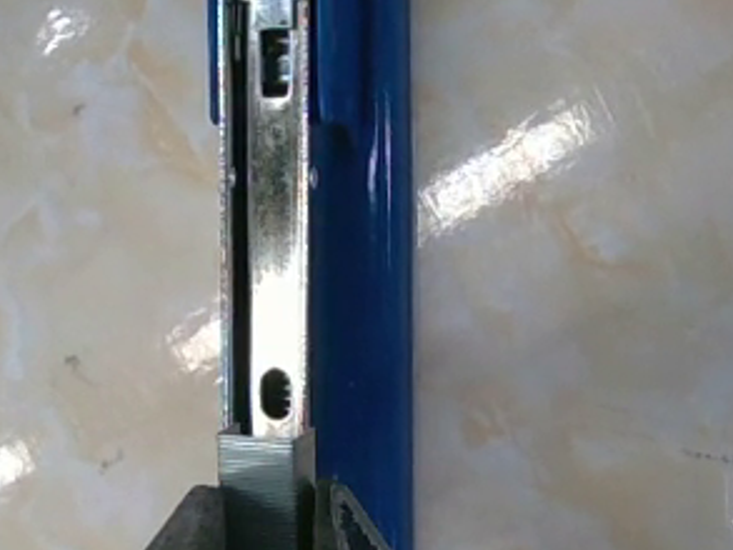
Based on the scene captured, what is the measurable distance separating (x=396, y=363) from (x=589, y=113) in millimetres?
55

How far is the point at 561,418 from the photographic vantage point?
0.183m

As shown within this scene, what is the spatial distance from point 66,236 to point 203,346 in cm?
3.9

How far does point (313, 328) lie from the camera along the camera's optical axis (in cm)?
15.0

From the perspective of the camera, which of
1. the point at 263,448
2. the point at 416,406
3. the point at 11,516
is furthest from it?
the point at 11,516

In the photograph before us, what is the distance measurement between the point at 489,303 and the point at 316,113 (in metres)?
0.050

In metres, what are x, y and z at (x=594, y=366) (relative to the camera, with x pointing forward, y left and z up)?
(0.181, -0.041, -0.017)

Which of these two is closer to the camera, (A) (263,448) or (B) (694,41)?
(A) (263,448)

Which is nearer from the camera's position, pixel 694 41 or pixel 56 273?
pixel 694 41

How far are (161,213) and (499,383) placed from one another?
76mm

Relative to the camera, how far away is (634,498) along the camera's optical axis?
0.181m

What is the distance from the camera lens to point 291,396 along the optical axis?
0.148 metres

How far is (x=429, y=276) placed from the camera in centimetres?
18.7

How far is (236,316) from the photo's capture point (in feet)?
0.501

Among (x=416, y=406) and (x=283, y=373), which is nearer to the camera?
(x=283, y=373)

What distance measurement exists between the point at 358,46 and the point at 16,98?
8.2cm

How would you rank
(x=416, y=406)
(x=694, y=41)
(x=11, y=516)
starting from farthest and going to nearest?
1. (x=11, y=516)
2. (x=416, y=406)
3. (x=694, y=41)

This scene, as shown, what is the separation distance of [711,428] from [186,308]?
0.104 m

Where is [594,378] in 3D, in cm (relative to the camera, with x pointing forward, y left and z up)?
(18.1, -4.1, -1.9)

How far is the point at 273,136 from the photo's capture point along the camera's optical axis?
156 millimetres

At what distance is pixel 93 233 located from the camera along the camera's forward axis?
20.6cm

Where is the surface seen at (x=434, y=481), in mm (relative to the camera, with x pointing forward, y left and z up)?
(191, -13, -41)

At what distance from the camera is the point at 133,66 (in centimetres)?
19.9
